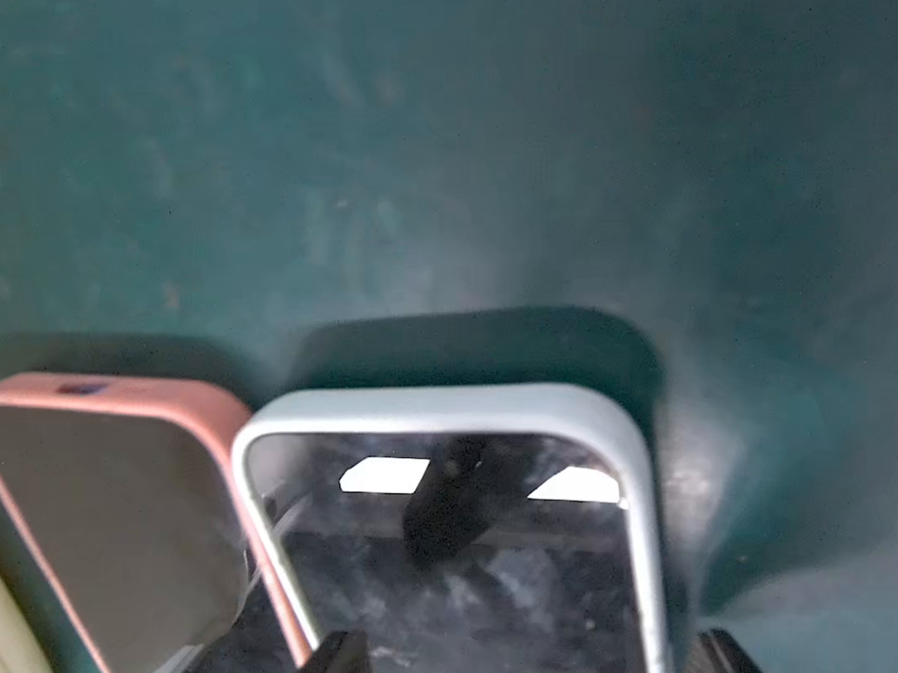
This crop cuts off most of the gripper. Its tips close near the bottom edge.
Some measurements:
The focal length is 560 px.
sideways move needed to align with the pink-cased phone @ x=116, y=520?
left 9.0 cm
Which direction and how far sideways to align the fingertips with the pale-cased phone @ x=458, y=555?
left 1.0 cm
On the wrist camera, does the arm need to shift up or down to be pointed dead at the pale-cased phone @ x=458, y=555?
up
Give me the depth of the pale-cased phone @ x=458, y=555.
9.8 cm
